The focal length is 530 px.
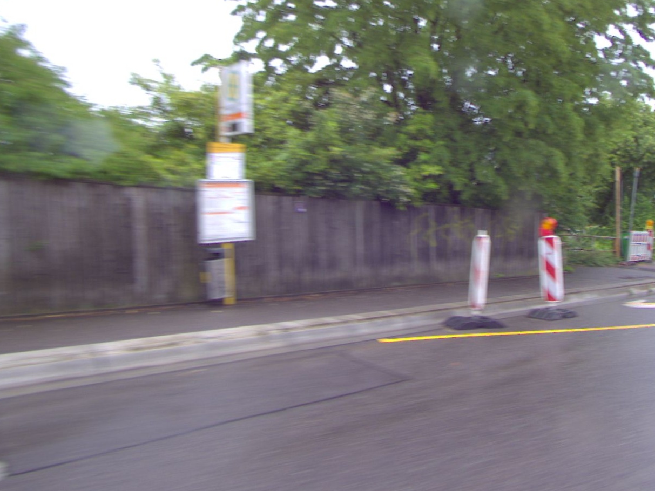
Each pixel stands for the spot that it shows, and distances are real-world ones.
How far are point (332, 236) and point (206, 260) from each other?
9.11ft

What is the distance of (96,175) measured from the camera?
735 cm

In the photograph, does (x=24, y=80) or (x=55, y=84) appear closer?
(x=24, y=80)

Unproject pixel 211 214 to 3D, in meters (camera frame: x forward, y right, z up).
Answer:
(7.82, -1.66, 0.44)

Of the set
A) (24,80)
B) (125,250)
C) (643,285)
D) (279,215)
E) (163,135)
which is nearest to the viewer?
(24,80)

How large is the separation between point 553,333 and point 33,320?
657cm

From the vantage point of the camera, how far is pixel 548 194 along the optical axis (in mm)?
13273

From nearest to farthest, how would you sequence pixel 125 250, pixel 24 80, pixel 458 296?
pixel 24 80
pixel 125 250
pixel 458 296

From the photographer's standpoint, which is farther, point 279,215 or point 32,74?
point 279,215

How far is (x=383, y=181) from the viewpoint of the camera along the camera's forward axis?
10.1m

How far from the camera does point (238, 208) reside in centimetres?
805

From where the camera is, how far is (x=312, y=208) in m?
9.37

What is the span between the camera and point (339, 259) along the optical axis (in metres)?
9.82

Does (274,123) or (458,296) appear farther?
(274,123)

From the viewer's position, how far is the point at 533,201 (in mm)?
12885

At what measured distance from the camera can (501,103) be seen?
1016cm

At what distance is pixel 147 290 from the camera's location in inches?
307

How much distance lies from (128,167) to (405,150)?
230 inches

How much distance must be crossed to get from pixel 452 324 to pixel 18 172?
5.89 metres

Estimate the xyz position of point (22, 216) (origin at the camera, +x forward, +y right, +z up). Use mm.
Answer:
(6800, -3745, 356)

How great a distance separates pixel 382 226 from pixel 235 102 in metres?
4.24

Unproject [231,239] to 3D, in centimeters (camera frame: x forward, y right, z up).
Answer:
(849, -150, 9)

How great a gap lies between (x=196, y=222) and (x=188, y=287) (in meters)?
1.07
